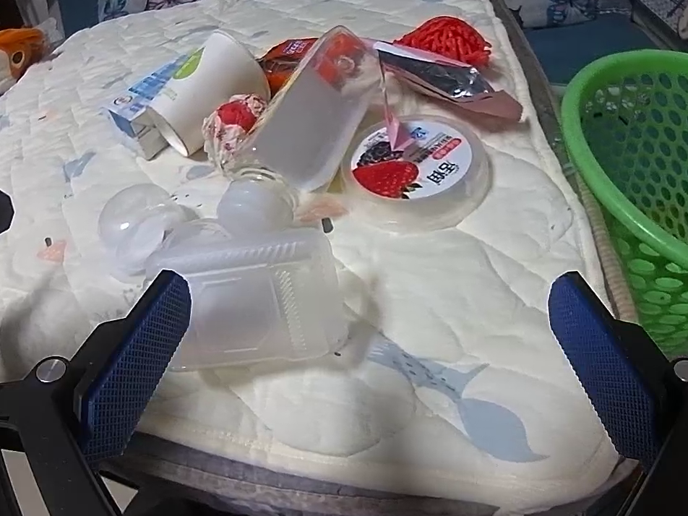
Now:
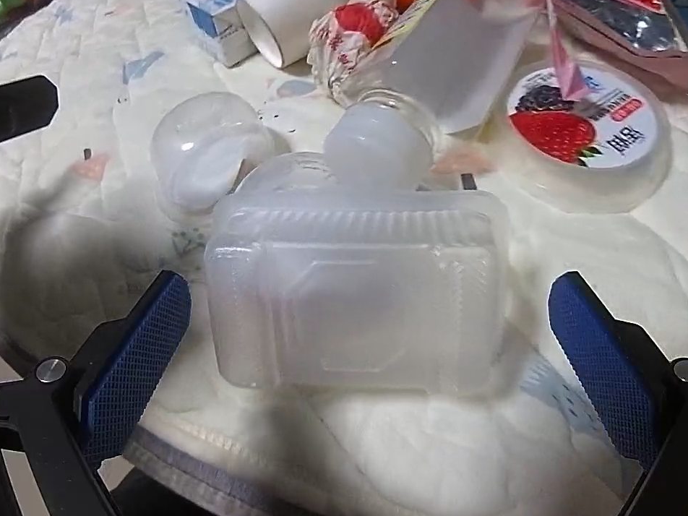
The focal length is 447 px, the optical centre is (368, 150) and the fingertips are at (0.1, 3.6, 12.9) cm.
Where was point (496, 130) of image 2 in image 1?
[345, 182]
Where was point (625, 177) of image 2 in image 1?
[448, 200]
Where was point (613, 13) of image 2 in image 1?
[443, 70]
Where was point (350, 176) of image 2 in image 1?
[237, 232]
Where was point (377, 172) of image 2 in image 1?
[249, 226]
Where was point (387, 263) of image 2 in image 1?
[246, 278]
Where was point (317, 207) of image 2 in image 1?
[209, 251]
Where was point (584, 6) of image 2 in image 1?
[413, 71]
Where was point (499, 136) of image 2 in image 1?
[347, 186]
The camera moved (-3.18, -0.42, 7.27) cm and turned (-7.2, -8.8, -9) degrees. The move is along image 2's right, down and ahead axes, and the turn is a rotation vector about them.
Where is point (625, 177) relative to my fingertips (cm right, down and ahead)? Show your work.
Match in image 1: (448, 200)
Lens distortion: too large to triangulate
Depth: about 16.2 cm
Right of the camera: about 10.6 cm
Down from the camera: about 1.1 cm
Offset = (right, down, depth) - fingertips = (10.6, 1.1, 16.2) - (0.1, 3.6, 12.9) = (10.5, -2.5, 3.3) cm
If I closed now, would that point be between the fingertips? no
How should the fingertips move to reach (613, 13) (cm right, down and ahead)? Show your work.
Match in image 1: (443, 70)
Lens distortion: too large to triangulate
Depth: about 20.0 cm
Right of the camera: about 12.8 cm
Down from the camera: about -7.1 cm
Offset = (right, down, depth) - fingertips = (12.8, -7.1, 20.0) - (0.1, 3.6, 12.9) = (12.7, -10.7, 7.1) cm
If I closed now, would that point be between the fingertips? no
